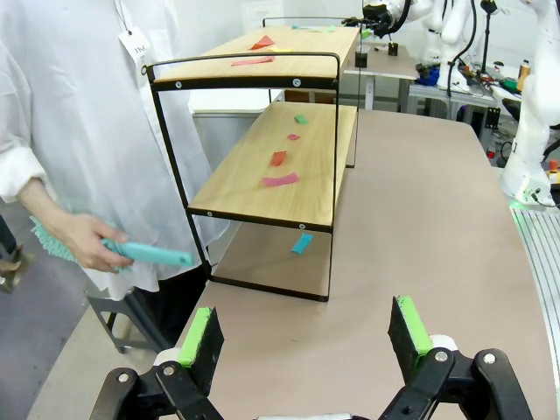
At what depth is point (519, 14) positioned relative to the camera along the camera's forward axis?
206.1cm

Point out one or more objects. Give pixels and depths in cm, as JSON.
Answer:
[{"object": "duster", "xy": [144, 252], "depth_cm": 47.7}]

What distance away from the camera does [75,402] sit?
105.1 cm

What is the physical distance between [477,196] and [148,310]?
107.6 centimetres

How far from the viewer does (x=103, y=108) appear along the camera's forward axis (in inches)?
19.16

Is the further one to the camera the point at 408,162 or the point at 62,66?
the point at 408,162

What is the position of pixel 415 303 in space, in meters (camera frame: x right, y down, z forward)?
(0.208, 0.139, 0.466)

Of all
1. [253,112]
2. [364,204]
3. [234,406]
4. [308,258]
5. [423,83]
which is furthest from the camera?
[423,83]

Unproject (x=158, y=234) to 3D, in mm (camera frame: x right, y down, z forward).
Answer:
(-283, 43, 677)

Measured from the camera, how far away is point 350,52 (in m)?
0.38

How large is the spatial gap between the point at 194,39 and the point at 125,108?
46.84 inches

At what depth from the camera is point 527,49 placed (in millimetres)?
2239

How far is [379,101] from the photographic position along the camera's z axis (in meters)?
3.42

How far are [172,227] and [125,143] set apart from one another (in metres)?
0.23

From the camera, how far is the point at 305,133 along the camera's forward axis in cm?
57.3

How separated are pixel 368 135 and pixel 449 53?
125.7 centimetres

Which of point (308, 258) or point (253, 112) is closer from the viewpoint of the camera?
point (308, 258)

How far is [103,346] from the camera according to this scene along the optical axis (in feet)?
4.23
